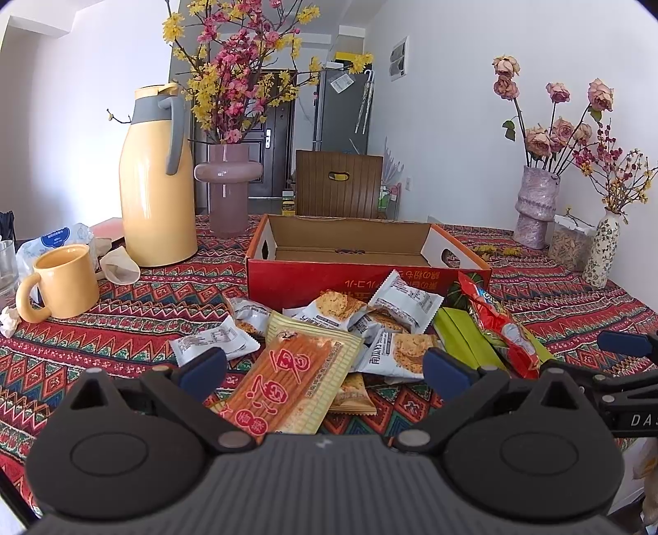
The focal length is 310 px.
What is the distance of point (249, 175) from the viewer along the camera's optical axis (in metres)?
0.600

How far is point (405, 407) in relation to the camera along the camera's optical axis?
0.811 ft

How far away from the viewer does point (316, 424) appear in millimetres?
209

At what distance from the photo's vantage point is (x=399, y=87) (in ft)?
6.877

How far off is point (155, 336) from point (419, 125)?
204.5 cm

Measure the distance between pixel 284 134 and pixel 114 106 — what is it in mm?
2955

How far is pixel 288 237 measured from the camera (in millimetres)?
569

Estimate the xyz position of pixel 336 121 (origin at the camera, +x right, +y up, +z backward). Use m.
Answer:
(0.116, 1.607, -2.948)

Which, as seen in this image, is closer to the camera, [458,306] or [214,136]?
[458,306]

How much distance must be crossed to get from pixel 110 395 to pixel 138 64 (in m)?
3.020

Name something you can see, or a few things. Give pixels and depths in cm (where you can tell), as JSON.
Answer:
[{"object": "red cartoon-print packet", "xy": [500, 325], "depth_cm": 27.5}, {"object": "empty red cardboard box", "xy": [313, 284], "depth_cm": 36.2}, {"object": "glass", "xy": [6, 264]}, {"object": "orange-and-beige stick packet", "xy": [288, 379], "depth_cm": 23.7}, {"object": "wooden chair", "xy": [337, 183], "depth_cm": 134.2}, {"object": "yellow thermos jug", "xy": [158, 181], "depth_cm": 41.9}]

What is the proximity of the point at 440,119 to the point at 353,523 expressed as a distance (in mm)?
1909

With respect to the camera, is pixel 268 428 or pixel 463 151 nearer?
pixel 268 428

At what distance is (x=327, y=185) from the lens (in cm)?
134.1

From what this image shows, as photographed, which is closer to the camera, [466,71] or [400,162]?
[466,71]

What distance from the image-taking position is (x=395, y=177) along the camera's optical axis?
2.314 meters

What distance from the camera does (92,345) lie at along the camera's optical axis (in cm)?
27.1

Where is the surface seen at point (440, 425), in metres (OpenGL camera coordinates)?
(0.028, -0.036, -0.064)
